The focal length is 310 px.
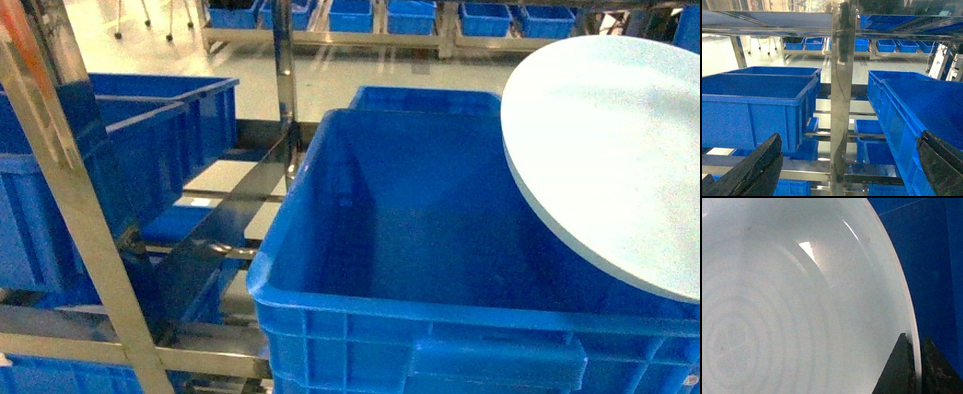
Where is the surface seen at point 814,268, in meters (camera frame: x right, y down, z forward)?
(-0.007, -0.011, 0.126)

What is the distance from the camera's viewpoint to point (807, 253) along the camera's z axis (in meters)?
0.128

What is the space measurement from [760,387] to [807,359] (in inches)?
1.02

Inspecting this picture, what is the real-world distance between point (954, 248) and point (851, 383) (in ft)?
0.476

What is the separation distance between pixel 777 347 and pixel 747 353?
1.6 centimetres

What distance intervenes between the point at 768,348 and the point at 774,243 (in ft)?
0.142

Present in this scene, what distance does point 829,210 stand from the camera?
0.385 ft

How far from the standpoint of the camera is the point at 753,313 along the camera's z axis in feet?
0.460

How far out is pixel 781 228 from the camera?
135 mm

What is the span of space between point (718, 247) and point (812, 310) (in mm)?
60

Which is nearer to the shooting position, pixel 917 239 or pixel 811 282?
pixel 811 282

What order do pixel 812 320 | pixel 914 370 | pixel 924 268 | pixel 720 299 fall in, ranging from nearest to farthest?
1. pixel 914 370
2. pixel 812 320
3. pixel 720 299
4. pixel 924 268

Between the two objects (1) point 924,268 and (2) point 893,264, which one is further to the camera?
(1) point 924,268

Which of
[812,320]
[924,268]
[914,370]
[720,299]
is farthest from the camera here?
[924,268]

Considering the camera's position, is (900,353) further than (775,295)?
No

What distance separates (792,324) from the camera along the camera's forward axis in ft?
0.424

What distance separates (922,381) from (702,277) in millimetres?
117

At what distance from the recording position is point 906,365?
8.0 cm

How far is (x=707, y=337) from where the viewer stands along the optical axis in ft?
0.506

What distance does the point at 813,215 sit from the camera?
123 millimetres

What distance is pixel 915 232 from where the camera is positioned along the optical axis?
0.484 meters

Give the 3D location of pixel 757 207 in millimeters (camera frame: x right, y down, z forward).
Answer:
(-32, -38, 141)

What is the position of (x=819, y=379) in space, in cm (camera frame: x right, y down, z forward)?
(-0.4, 3.1, 12.2)
